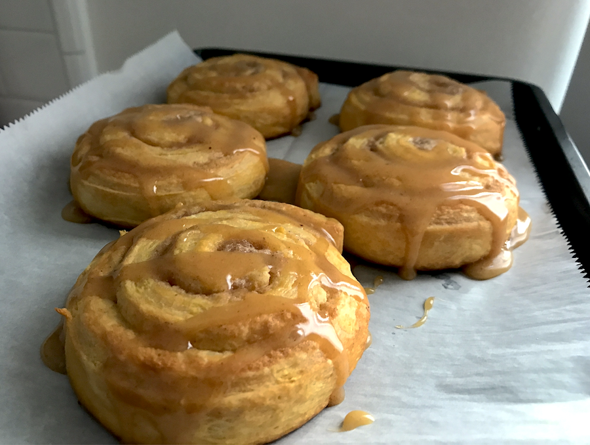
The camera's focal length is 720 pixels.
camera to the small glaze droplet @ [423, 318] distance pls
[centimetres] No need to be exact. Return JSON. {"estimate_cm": 27}
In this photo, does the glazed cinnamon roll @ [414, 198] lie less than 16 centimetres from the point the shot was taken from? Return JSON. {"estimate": false}
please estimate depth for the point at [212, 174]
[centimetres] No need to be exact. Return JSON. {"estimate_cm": 31}
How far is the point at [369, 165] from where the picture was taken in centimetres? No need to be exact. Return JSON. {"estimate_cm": 30}
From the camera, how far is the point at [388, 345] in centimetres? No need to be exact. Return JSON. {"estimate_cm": 26}
